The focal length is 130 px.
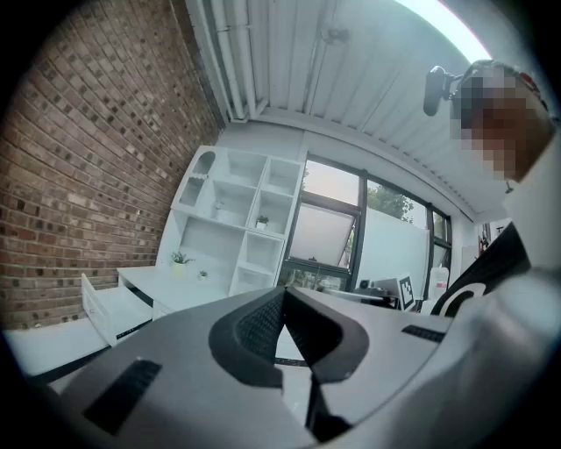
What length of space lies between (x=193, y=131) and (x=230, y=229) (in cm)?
104.7

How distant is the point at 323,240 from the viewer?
1.642 meters

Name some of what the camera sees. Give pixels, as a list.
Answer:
- drawer (107, 313)

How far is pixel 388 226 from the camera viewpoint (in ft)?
5.505

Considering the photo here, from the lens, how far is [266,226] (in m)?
1.096

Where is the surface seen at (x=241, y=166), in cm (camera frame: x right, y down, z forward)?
(-40.6, -58.2, 122.4)

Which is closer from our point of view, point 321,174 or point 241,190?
point 241,190

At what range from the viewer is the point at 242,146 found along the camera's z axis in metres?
1.448

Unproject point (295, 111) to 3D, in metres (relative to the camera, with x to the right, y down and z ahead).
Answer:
(0.181, -1.504, 1.446)

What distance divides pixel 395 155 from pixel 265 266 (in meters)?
2.262

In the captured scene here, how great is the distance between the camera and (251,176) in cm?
124.4

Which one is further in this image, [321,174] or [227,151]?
[321,174]

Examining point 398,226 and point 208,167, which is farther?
point 398,226

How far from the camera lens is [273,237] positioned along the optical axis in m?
0.904

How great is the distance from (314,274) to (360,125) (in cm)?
201.8

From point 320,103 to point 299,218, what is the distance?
1.488 meters

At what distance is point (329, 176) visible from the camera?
1.762 metres

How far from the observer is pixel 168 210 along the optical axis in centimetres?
101.2
